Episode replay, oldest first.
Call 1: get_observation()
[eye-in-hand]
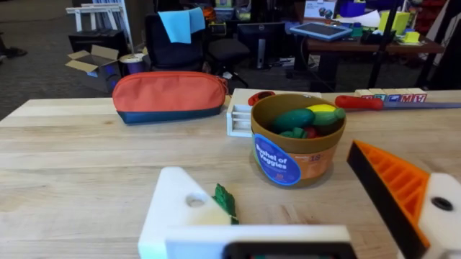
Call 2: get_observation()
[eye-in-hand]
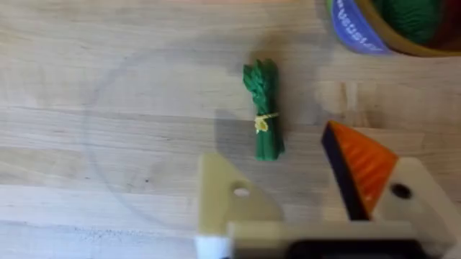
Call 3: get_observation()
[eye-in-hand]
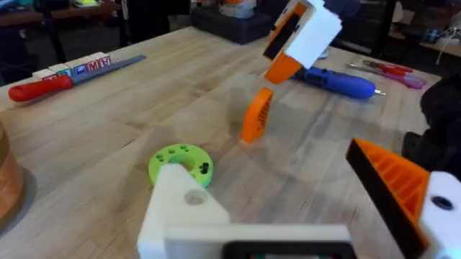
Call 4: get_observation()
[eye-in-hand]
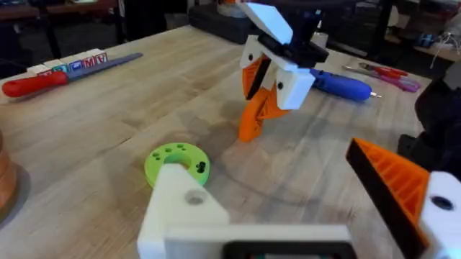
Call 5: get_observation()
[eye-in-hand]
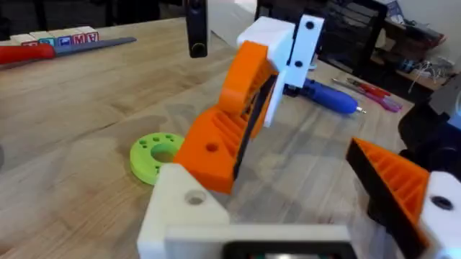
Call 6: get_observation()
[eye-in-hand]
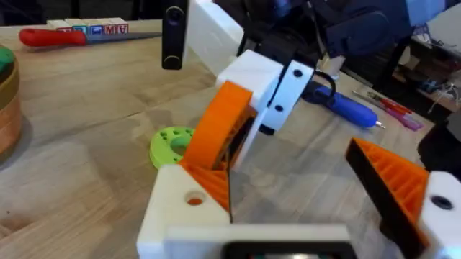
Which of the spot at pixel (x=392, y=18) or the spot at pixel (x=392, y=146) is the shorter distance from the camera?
the spot at pixel (x=392, y=18)
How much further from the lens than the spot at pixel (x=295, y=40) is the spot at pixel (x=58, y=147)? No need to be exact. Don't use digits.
eleven centimetres
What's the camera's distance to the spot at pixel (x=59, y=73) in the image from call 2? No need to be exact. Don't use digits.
twenty-nine centimetres
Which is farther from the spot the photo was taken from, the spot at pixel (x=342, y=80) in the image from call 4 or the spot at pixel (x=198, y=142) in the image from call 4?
the spot at pixel (x=342, y=80) in the image from call 4
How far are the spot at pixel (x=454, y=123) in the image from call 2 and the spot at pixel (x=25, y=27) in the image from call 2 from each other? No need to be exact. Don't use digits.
forty-seven centimetres
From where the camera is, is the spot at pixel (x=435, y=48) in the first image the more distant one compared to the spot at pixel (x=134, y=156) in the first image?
yes
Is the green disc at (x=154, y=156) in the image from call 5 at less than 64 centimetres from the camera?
yes
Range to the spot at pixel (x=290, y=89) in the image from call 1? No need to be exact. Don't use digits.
two hundred sixty-eight centimetres
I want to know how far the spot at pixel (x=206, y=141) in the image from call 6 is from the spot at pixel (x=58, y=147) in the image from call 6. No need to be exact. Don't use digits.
twenty-six centimetres
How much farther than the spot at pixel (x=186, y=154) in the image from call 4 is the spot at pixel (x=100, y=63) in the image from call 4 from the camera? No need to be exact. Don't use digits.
twenty-one centimetres
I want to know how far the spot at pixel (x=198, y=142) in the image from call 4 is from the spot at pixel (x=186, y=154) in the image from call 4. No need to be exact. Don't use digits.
six centimetres
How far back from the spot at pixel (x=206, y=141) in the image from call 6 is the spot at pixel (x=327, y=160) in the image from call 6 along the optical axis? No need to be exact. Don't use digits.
thirty-three centimetres
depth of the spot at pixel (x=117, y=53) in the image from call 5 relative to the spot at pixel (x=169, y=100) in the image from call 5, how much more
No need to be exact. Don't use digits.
nine centimetres
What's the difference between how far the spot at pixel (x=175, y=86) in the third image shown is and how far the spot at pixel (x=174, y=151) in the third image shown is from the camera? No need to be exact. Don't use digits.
nineteen centimetres
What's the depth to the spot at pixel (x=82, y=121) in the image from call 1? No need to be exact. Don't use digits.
fifty-eight centimetres
